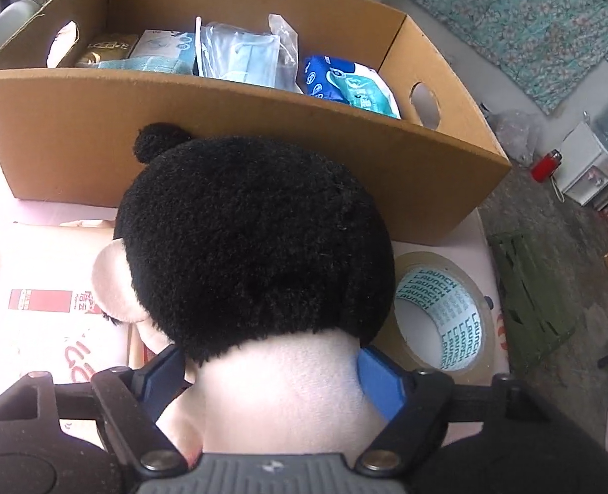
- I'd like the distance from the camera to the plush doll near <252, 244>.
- The depth is 13.7 cm.
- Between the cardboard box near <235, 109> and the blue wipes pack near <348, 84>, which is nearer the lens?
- The cardboard box is nearer the lens.
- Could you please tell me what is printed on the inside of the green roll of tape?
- The roll of tape is actually brown or tan rather than green, and the inside of its core is printed with the repeated word "LAUNCH".
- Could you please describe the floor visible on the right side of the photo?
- It is a grey, worn-looking floor with a dark green, flat item lying on it.
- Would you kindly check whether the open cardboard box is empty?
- No, there are several packaged items inside it.
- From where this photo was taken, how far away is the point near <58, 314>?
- The depth is 15.4 cm.
